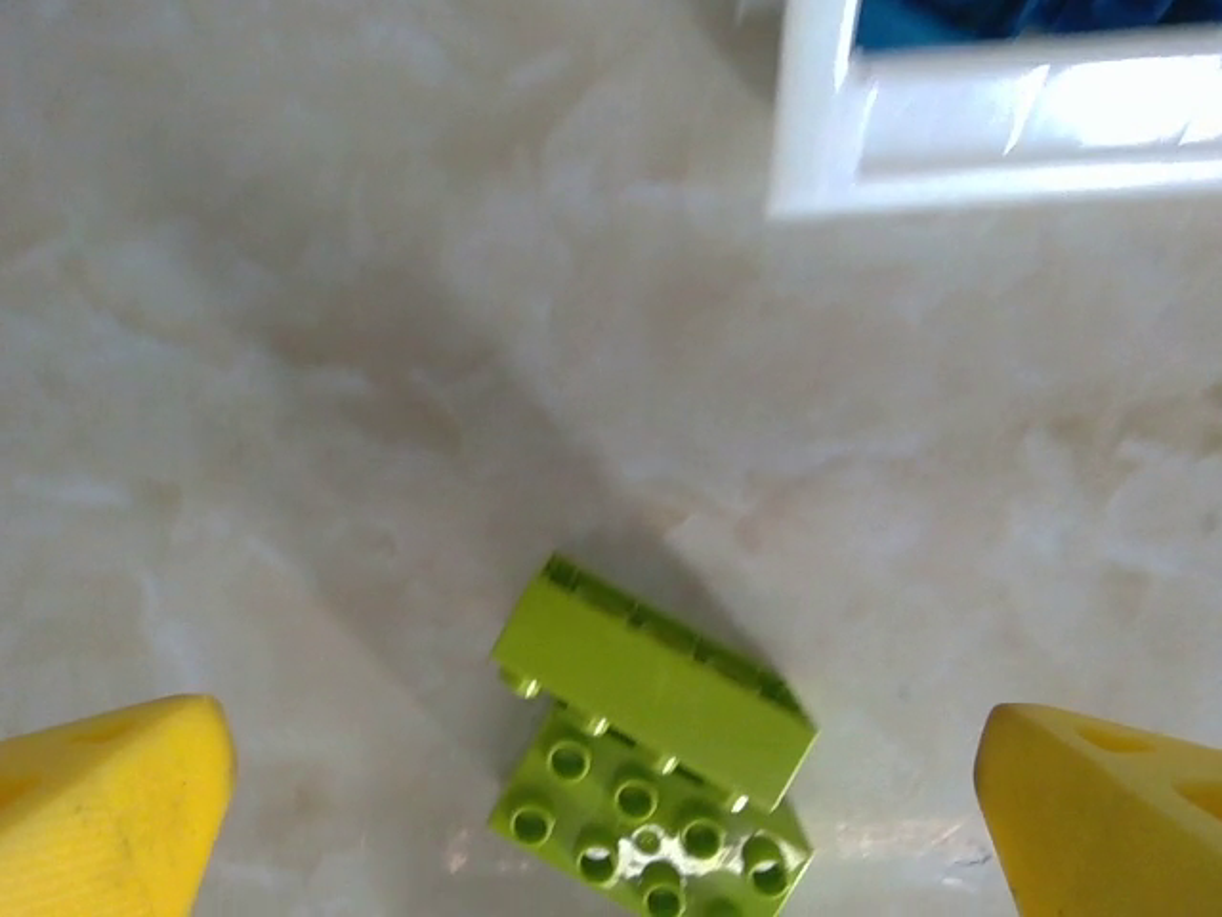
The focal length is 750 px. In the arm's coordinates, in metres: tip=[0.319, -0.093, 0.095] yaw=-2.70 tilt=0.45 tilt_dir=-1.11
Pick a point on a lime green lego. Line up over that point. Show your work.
Lime green lego: pixel (697, 707)
Where the gripper would land: (607, 641)
Gap right in the picture ~ 0.017 m
Gap up in the picture ~ -0.013 m
Picture right, in the arm's axes = (cos(yaw), sin(yaw)) = (cos(-2.70), sin(-2.70)) = (-0.904, -0.427)
Picture up, in the arm's axes = (-sin(yaw), cos(yaw)) = (0.427, -0.904)
Move = gap right * picture right + gap up * picture up = 0.017 * (-0.904, -0.427) + (-0.013) * (0.427, -0.904) = (-0.021, 0.004) m
Goal = tip + move = (0.319, -0.093) + (-0.021, 0.004) = (0.298, -0.089) m
Length of the move = sqrt((-0.021)**2 + 0.004**2) = 0.021 m
Lined up before the move (within 0.02 m)? 0.021 >= 0.02, so no
